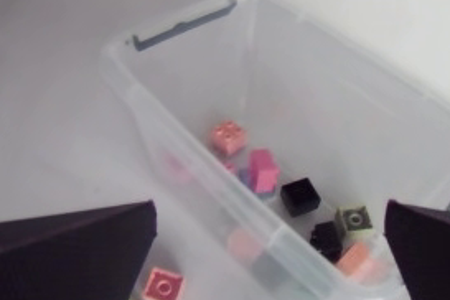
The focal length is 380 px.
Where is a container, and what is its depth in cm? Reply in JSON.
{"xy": [229, 61], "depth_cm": 40.8}
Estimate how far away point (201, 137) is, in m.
0.455
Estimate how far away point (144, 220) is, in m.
0.103
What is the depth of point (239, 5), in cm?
37.1
